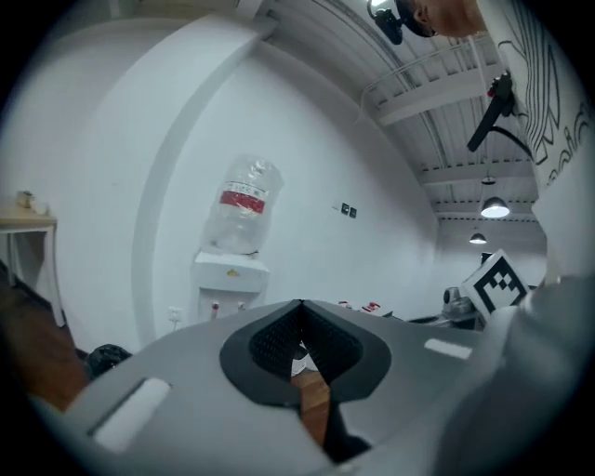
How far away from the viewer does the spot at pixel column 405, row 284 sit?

1747 millimeters

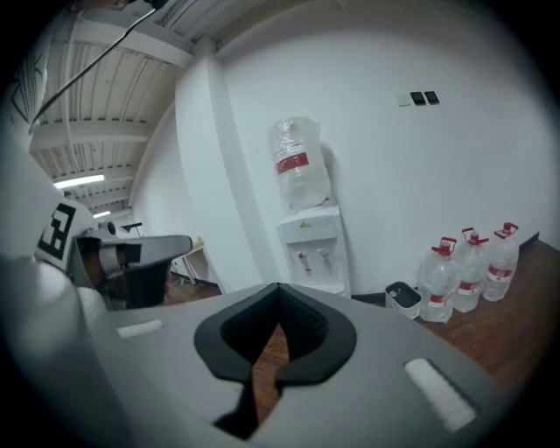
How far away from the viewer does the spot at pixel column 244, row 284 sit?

977 millimeters

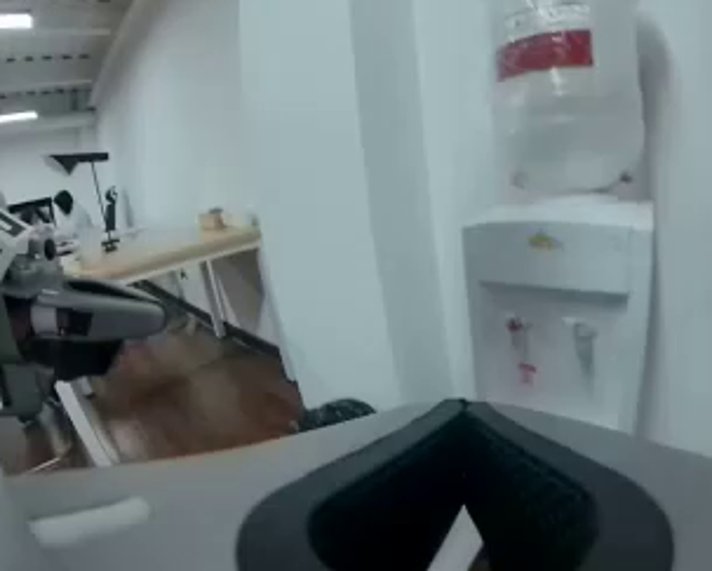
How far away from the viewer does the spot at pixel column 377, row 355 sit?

1019 millimeters

